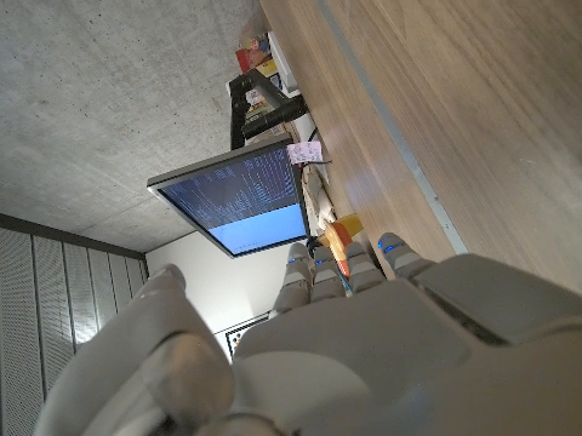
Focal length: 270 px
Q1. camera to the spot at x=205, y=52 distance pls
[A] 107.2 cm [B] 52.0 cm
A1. [A]

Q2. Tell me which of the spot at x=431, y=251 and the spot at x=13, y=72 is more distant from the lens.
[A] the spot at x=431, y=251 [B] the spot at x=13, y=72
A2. [B]

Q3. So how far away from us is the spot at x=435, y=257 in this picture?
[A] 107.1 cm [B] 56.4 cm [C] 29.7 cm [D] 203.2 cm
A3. [C]

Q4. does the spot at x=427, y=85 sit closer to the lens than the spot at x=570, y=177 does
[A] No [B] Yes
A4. [A]

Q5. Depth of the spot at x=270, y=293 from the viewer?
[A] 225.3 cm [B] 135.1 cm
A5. [A]

